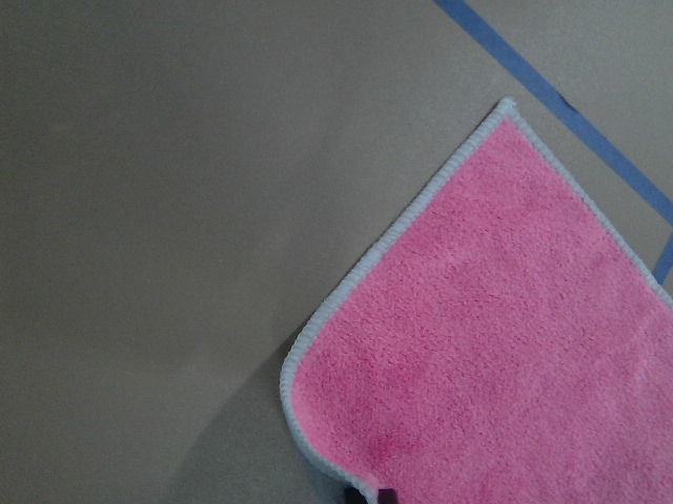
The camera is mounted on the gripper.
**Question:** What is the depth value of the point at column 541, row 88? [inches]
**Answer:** 9.0 inches.

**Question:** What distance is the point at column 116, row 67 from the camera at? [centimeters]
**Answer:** 17.7 centimeters.

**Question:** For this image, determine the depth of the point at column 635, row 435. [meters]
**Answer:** 0.253 meters.

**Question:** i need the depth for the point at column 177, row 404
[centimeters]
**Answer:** 18.7 centimeters.

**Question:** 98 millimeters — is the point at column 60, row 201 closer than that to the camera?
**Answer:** Nope.

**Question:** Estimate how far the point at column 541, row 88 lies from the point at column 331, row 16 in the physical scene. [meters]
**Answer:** 0.104 meters.

